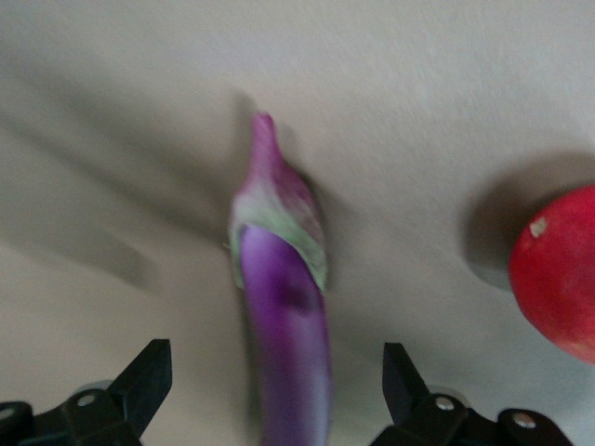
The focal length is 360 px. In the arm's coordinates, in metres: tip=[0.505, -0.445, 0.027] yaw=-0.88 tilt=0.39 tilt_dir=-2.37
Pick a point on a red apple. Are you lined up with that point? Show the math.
Red apple: pixel (552, 259)
Spot straight below the gripper: (277, 363)
Gap right in the picture ≈ 0.111 m
Gap up in the picture ≈ 0.051 m
Picture right, in the arm's axes = (cos(yaw), sin(yaw)) = (cos(-0.88), sin(-0.88)) = (0.637, -0.771)
Picture up, in the arm's axes = (-sin(yaw), cos(yaw)) = (0.771, 0.637)
Move = gap right · picture right + gap up · picture up = 0.111 · (0.637, -0.771) + 0.051 · (0.771, 0.637) = (0.110, -0.053) m
Goal = tip + move = (0.505, -0.445) + (0.110, -0.053) = (0.615, -0.498) m
Distance to move = √(0.110² + (-0.053)²) = 0.122 m
Lined up (within 0.02 m)? 0.122 ≥ 0.02, so no
